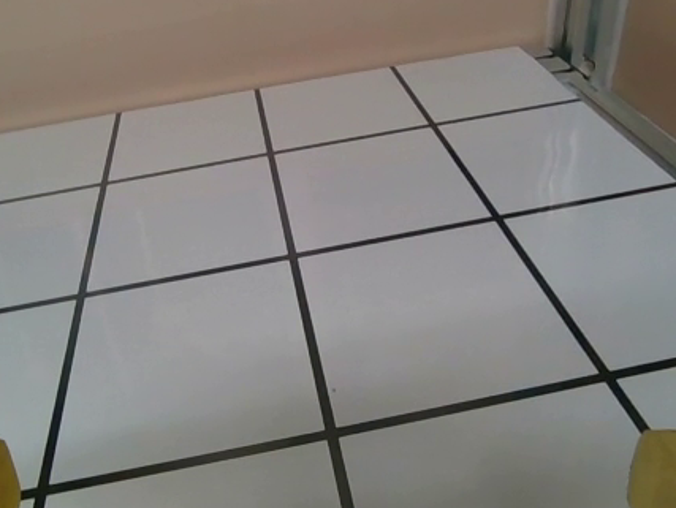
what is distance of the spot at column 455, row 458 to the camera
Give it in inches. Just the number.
8.1
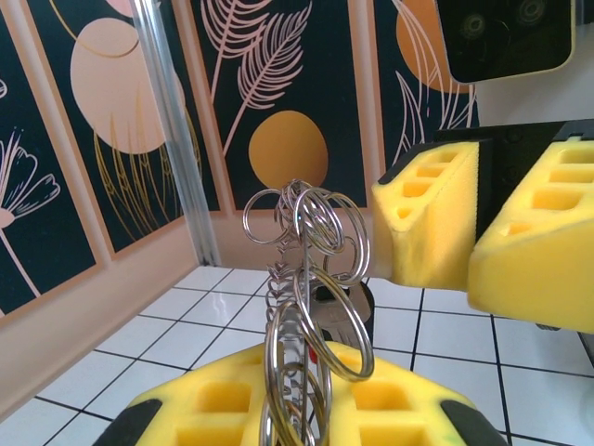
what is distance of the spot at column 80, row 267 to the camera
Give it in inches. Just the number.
24.7
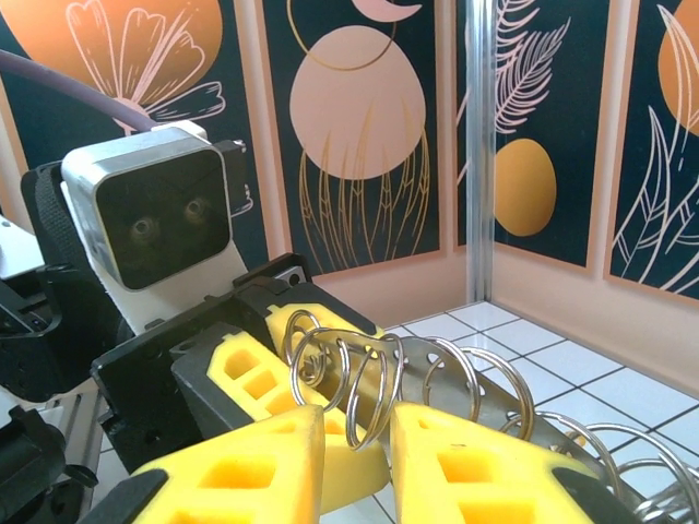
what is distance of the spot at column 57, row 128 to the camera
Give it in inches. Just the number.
23.1
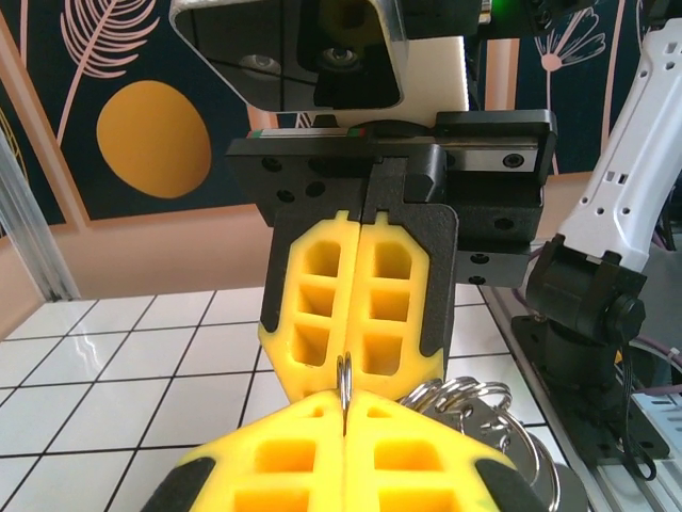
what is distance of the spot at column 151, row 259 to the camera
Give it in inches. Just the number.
29.4
